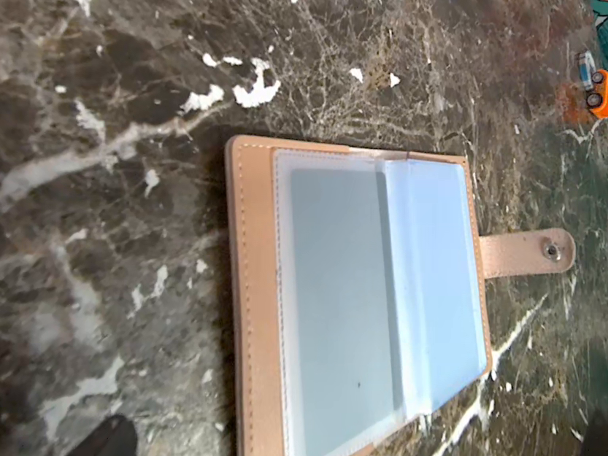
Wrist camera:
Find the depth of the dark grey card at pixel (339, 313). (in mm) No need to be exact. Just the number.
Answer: 173
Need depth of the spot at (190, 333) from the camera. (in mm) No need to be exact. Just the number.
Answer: 143
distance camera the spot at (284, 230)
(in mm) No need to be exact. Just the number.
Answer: 157
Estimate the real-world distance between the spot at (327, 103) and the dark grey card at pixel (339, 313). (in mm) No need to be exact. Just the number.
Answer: 75
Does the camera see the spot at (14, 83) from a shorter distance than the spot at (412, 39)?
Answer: yes
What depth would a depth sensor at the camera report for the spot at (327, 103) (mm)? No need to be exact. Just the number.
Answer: 189
